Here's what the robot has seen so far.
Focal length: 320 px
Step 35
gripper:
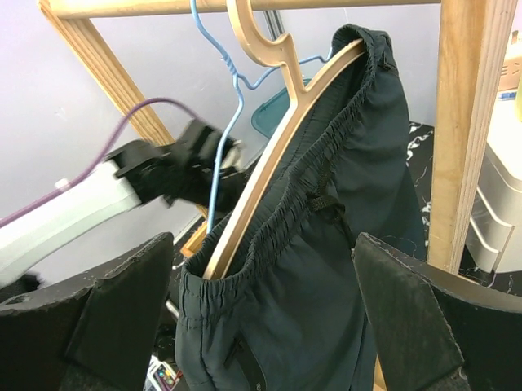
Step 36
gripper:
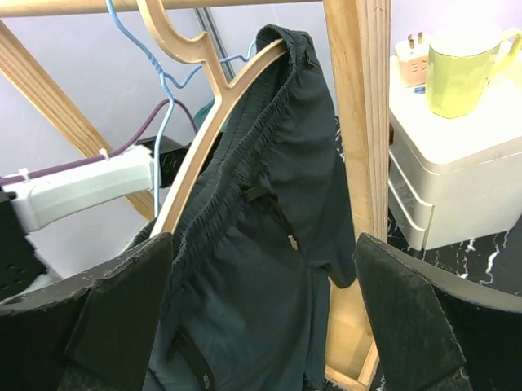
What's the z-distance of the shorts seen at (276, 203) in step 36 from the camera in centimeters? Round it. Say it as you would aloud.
Thirty-two centimetres

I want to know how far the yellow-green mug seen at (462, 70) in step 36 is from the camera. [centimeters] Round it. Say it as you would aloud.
Forty-two centimetres

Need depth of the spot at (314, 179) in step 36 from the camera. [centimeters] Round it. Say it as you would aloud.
Forty centimetres

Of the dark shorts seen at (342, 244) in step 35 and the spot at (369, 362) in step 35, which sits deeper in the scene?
The spot at (369, 362) in step 35

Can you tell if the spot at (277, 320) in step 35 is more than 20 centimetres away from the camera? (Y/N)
Y

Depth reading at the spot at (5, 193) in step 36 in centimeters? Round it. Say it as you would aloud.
Thirty-four centimetres

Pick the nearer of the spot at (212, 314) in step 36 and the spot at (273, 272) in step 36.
The spot at (212, 314) in step 36

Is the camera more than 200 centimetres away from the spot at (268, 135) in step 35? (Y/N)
N

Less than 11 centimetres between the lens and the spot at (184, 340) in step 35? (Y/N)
N

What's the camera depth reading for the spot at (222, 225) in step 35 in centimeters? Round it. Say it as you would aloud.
Twenty-two centimetres

